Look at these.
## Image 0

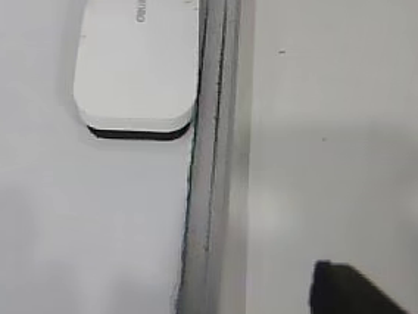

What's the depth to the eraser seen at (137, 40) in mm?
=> 408 millimetres
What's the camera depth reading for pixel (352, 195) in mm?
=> 373 millimetres
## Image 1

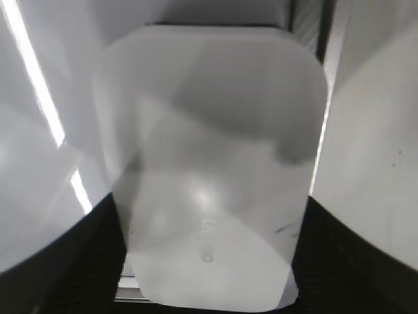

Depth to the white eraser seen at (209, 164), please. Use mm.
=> 90 millimetres
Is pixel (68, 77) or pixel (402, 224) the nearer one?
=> pixel (68, 77)
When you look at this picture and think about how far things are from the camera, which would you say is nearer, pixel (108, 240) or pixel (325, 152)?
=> pixel (108, 240)
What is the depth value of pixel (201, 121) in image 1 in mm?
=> 83 millimetres
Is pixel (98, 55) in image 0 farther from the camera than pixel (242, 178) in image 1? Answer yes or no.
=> yes
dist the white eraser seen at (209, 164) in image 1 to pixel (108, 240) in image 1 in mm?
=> 38 millimetres
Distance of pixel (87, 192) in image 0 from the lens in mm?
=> 357 millimetres
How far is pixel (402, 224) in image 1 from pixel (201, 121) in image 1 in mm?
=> 143 millimetres
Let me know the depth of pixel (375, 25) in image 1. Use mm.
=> 112 millimetres
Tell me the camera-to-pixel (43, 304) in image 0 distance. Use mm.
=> 321 millimetres
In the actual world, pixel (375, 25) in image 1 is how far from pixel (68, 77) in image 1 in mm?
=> 114 millimetres
